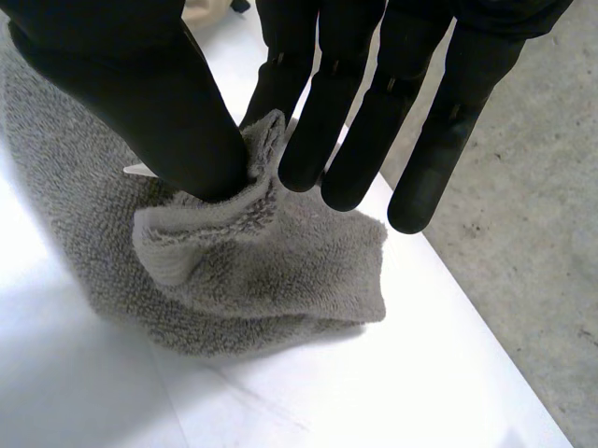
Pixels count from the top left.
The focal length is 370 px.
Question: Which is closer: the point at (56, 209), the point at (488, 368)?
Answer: the point at (56, 209)

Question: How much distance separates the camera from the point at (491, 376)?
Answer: approx. 462 mm

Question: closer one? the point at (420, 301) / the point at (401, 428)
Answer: the point at (401, 428)

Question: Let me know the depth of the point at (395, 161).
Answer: approx. 669 mm

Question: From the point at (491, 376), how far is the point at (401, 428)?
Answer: approx. 253 mm

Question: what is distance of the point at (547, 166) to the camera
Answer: approx. 534 mm

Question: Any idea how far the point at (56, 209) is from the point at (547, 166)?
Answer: approx. 606 mm

